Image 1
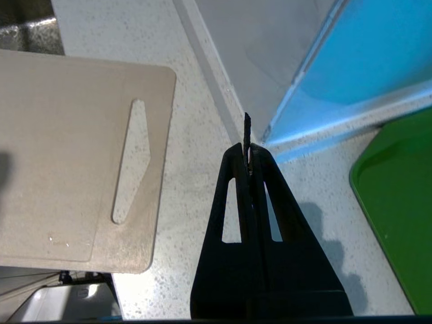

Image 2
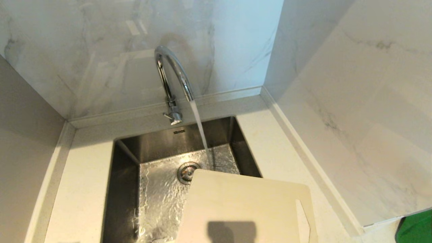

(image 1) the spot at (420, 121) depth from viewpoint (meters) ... 0.355
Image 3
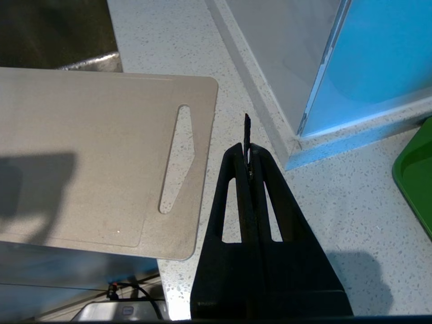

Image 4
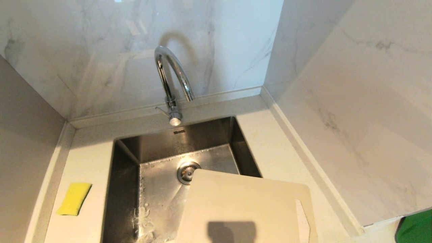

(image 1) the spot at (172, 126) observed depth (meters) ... 0.357
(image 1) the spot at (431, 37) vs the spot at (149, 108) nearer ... spot at (431, 37)
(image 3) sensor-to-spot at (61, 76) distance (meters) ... 0.431
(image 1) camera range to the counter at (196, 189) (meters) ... 0.336
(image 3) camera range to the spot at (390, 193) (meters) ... 0.337
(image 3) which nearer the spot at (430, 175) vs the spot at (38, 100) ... spot at (430, 175)
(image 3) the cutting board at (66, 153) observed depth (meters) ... 0.377
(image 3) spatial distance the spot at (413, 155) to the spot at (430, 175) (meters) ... 0.030
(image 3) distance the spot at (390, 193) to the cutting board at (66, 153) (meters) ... 0.401
